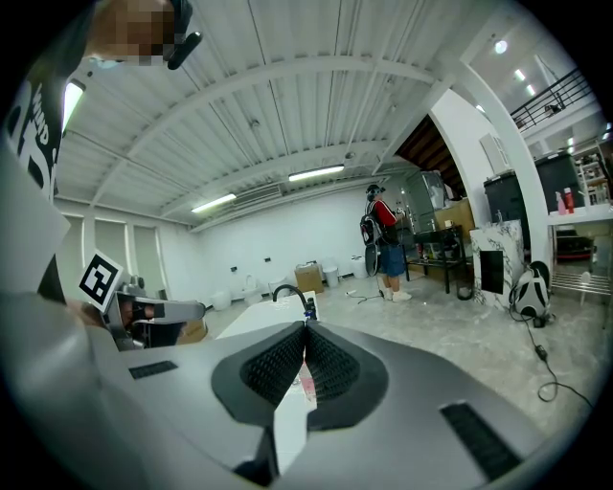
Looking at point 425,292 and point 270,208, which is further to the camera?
point 270,208

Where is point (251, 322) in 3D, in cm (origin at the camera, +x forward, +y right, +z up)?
(108.3, -46.4, -63.2)

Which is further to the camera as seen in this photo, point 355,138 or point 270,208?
point 270,208

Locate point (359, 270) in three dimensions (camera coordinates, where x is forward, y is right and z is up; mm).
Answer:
(3561, 1342, -594)

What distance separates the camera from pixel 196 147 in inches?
64.54

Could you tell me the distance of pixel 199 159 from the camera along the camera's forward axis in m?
1.885

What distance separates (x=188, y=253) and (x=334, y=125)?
475.3 cm

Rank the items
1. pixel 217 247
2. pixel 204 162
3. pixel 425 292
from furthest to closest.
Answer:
pixel 217 247 → pixel 204 162 → pixel 425 292

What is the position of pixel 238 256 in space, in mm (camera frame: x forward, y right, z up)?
(4038, -2043, -261)

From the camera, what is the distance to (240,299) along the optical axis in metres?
4.039

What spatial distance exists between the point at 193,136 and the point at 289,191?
2806 millimetres

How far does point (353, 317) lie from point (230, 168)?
3341mm

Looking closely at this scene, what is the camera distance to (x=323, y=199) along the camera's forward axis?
406.1 cm

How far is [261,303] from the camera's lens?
152.6cm

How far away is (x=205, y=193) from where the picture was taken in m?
2.584

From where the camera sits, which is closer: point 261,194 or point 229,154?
point 229,154

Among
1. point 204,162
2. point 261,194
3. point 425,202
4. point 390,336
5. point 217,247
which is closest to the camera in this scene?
point 390,336

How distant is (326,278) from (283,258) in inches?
50.83

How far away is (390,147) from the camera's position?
97.34 inches

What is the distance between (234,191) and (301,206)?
72.42 inches

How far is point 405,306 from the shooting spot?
1607 millimetres

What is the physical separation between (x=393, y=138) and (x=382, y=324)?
336.4 cm

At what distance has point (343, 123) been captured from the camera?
1963 millimetres
